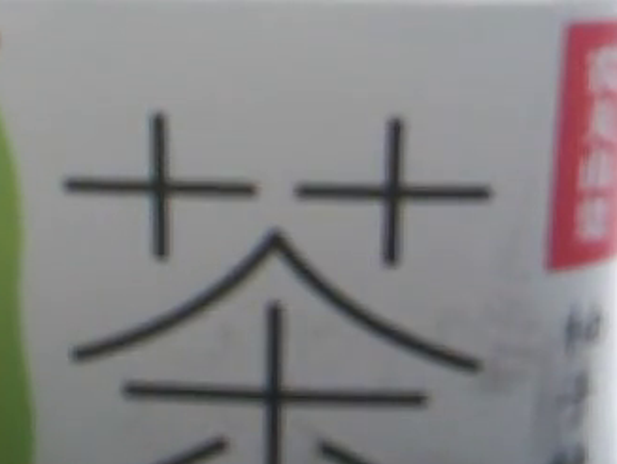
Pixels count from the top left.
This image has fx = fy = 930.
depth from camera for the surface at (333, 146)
I'd estimate 6.6 centimetres.
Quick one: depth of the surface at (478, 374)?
It's about 7.1 centimetres away.
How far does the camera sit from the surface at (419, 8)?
Around 6.5 centimetres.
